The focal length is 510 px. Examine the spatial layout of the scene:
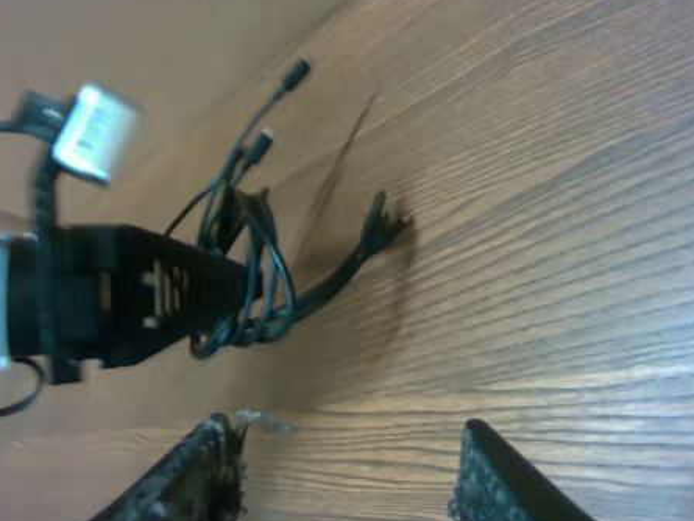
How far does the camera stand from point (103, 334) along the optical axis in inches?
8.63

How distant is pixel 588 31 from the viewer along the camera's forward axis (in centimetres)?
30.1

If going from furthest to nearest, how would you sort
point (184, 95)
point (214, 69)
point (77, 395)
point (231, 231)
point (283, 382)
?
point (77, 395) > point (184, 95) > point (214, 69) > point (283, 382) > point (231, 231)

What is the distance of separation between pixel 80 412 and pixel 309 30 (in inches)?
21.87

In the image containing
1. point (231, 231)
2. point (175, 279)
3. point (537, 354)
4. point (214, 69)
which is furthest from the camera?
point (214, 69)

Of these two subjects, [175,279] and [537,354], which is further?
[537,354]

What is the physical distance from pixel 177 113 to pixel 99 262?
1.568ft

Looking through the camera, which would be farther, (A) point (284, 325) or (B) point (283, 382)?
(B) point (283, 382)

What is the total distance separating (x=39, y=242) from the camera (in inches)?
7.95

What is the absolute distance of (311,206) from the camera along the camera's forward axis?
0.443m

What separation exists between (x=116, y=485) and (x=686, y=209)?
587 millimetres

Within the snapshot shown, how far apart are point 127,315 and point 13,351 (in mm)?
48

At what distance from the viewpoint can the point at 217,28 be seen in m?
0.519

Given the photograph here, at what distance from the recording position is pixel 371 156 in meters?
0.406

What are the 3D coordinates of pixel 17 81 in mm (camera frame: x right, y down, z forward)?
(-384, -208, 591)

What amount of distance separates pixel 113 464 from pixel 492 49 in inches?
22.41

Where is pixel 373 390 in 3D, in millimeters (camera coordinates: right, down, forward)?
(18, 89, 345)

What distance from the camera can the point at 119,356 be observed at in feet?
0.759

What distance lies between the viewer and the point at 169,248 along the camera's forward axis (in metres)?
0.247

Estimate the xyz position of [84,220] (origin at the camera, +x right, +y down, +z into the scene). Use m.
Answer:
(-0.436, -0.066, 0.847)

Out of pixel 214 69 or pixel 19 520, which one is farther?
pixel 19 520

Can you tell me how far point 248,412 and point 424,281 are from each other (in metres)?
0.200

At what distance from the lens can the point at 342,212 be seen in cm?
41.3
